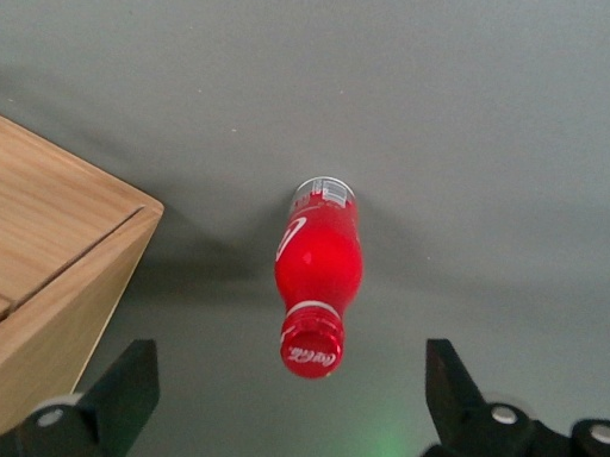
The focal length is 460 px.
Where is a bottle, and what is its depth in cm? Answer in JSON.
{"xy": [318, 256], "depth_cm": 24.8}
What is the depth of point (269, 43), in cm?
33.3
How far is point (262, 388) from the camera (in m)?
0.429
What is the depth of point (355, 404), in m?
0.433
